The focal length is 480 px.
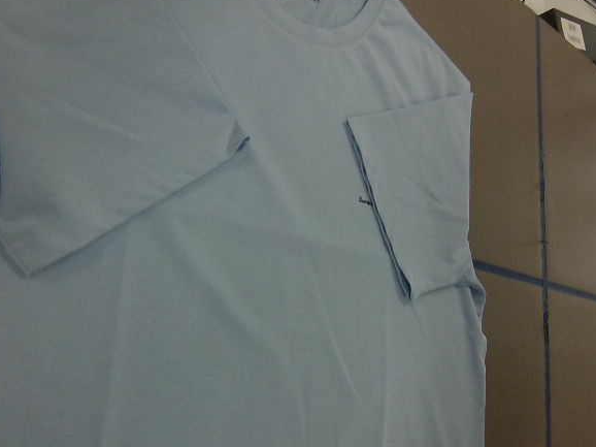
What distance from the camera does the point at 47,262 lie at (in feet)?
0.888

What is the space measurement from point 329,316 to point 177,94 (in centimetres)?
20.7

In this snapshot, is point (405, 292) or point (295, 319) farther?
point (405, 292)

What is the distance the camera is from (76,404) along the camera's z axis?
0.892 ft

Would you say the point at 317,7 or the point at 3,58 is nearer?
the point at 3,58

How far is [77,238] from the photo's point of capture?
28.2 cm

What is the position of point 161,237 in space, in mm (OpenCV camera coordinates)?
(-91, 10, 317)

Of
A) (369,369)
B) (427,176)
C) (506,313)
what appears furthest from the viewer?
(506,313)

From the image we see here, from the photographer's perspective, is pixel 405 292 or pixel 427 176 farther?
pixel 427 176

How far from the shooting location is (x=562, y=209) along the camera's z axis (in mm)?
666

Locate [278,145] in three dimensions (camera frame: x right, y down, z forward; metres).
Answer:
(-0.015, -0.063, 0.389)

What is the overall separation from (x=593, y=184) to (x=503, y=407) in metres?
0.407

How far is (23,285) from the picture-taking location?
0.869 ft

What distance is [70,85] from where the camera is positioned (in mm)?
297

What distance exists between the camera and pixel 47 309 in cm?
27.0

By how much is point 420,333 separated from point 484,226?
0.547 feet

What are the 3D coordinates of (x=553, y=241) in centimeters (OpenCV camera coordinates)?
(33.5, 2.3, 63.6)

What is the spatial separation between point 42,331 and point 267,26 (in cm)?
28.7

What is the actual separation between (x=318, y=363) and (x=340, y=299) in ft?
0.186

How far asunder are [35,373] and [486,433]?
17.01 inches

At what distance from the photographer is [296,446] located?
0.354 m

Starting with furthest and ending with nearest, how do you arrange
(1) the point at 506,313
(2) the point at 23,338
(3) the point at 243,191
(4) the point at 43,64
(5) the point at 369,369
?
(1) the point at 506,313 → (5) the point at 369,369 → (3) the point at 243,191 → (4) the point at 43,64 → (2) the point at 23,338

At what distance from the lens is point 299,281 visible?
0.379 metres
